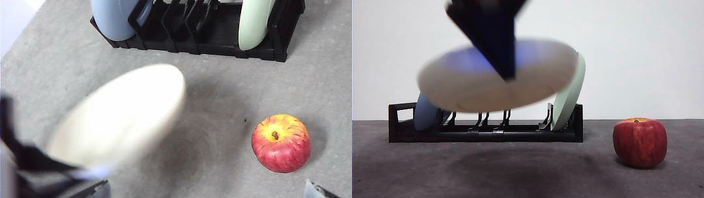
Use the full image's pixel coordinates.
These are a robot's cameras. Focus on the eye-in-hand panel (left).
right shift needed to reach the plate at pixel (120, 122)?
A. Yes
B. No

B

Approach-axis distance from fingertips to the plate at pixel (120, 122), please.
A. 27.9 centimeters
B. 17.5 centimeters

A

